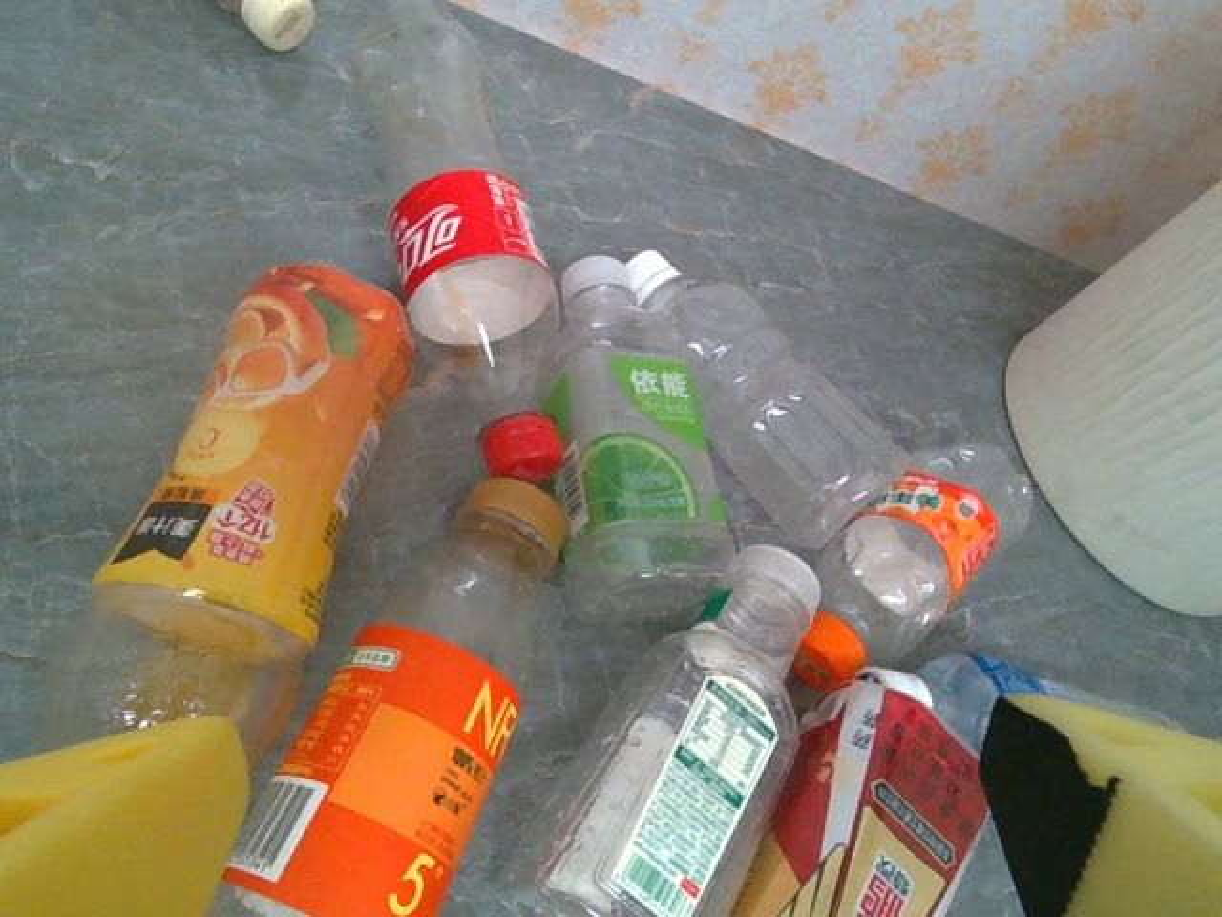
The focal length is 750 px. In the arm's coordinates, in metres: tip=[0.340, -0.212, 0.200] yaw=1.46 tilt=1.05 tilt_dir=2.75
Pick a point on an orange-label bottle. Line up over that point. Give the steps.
Orange-label bottle: pixel (243, 516)
Where the gripper would land: (406, 822)
Offset right in the image ≈ -0.056 m
Offset up in the image ≈ 0.076 m
Image right, in the arm's axes = (cos(yaw), sin(yaw)) = (cos(1.46), sin(1.46)) = (0.111, 0.994)
Image up, in the arm's axes = (-sin(yaw), cos(yaw)) = (-0.994, 0.111)
Move = offset right × image right + offset up × image up = -0.056 × (0.111, 0.994) + 0.076 × (-0.994, 0.111) = (-0.082, -0.047) m
New position = tip + move = (0.340, -0.212) + (-0.082, -0.047) = (0.258, -0.259) m
Length of the move = √((-0.082)² + (-0.047)²) = 0.095 m
Lined up before moving (within 0.02 m)? 0.095 ≥ 0.02, so no
